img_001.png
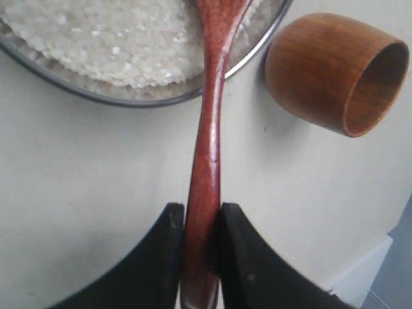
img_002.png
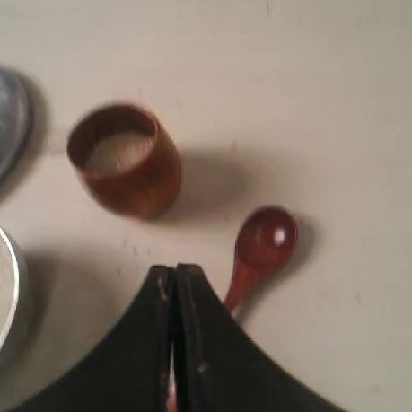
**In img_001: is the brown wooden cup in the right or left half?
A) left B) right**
B) right

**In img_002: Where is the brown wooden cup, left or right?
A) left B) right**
A) left

